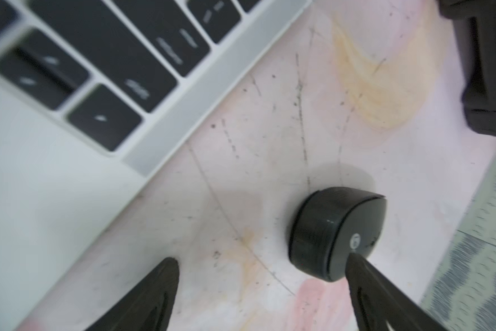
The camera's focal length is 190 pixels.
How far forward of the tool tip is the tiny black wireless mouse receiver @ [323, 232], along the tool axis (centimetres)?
2.0 centimetres
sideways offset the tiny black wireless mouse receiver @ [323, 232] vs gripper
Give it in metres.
right 0.037 metres
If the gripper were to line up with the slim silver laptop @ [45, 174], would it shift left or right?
left
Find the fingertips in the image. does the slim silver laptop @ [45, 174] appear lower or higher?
higher
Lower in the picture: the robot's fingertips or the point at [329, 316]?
the point at [329, 316]
